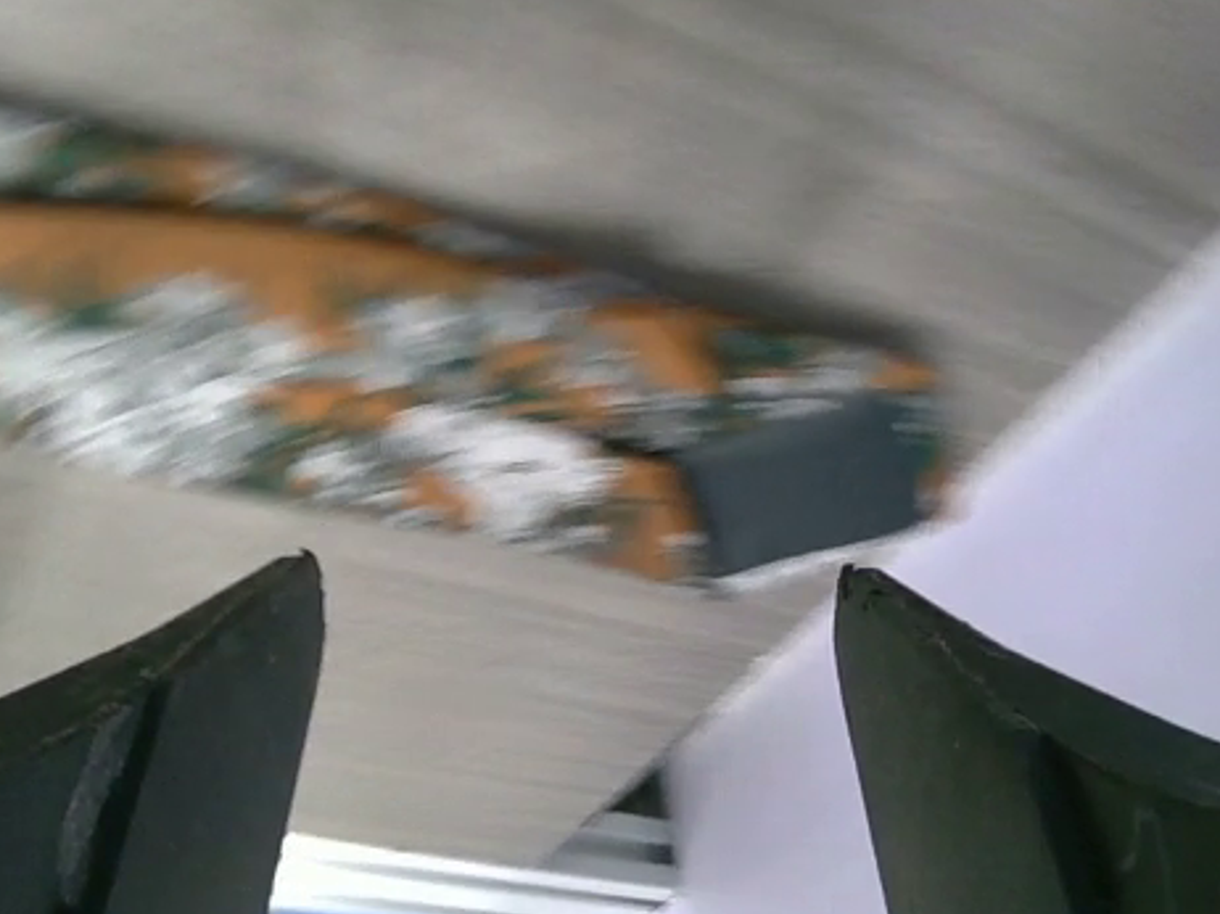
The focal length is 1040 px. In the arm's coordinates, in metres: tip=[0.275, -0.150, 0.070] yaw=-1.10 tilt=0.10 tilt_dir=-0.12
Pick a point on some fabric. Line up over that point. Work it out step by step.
Fabric: at (112, 302)
Spot straight below the gripper: (564, 340)
Error right in the picture ≈ -0.076 m
Error up in the picture ≈ 0.014 m
Picture right, in the arm's axes = (cos(yaw), sin(yaw)) = (cos(-1.10), sin(-1.10)) = (0.454, -0.891)
Picture up, in the arm's axes = (-sin(yaw), cos(yaw)) = (0.891, 0.454)
Move = error right · picture right + error up · picture up = -0.076 · (0.454, -0.891) + 0.014 · (0.891, 0.454) = (-0.022, 0.074) m
Goal = tip + move = (0.275, -0.150) + (-0.022, 0.074) = (0.253, -0.076) m
Distance to move = √((-0.022)² + 0.074²) = 0.077 m
Lined up before the move (within 0.02 m)? 0.077 ≥ 0.02, so no
